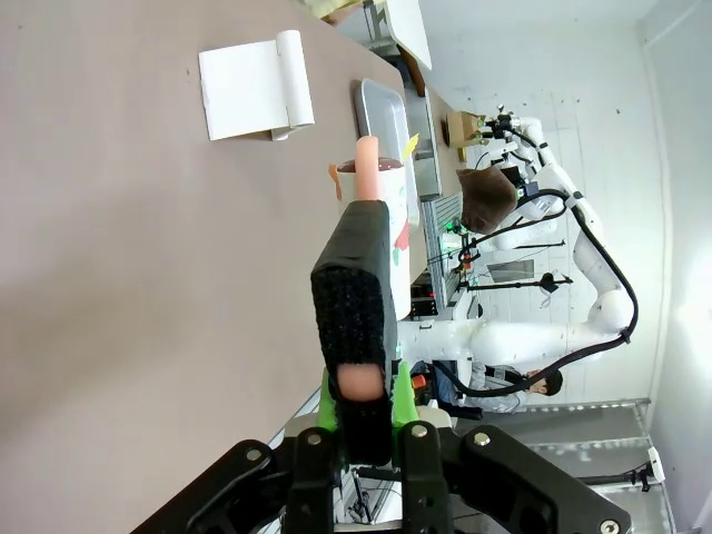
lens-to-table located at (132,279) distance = 296 mm.
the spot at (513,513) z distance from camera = 88 mm.
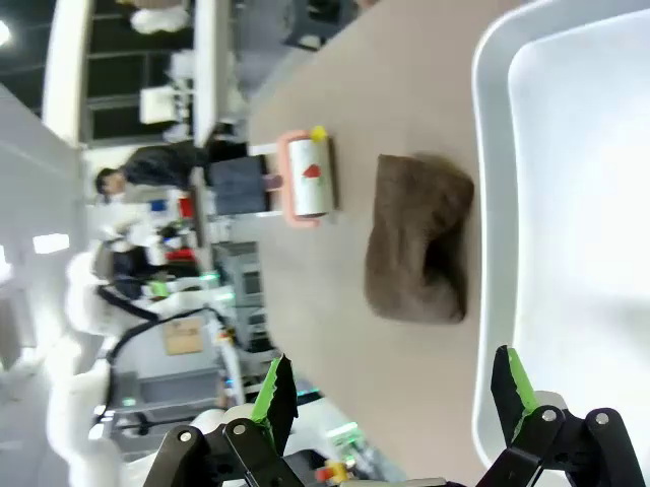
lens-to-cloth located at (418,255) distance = 312 mm.
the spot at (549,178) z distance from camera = 213 mm.
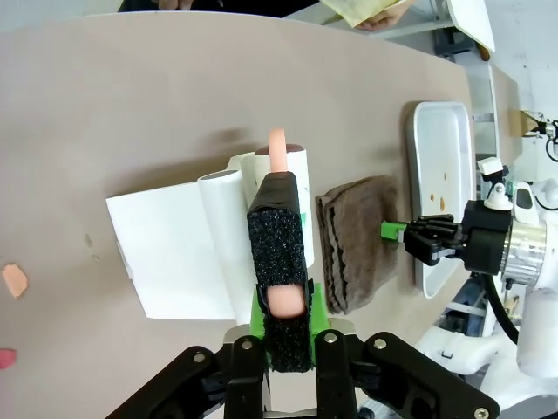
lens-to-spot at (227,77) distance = 260 mm.
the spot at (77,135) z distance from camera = 186 mm.
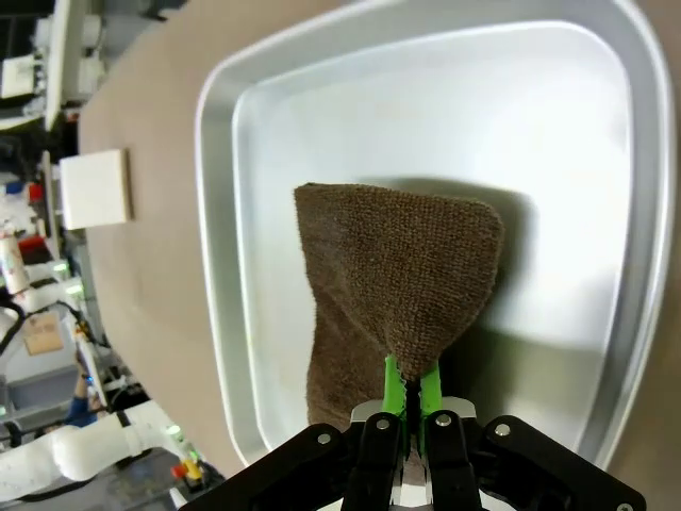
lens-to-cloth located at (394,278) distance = 138 mm.
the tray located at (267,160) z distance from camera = 260 mm.
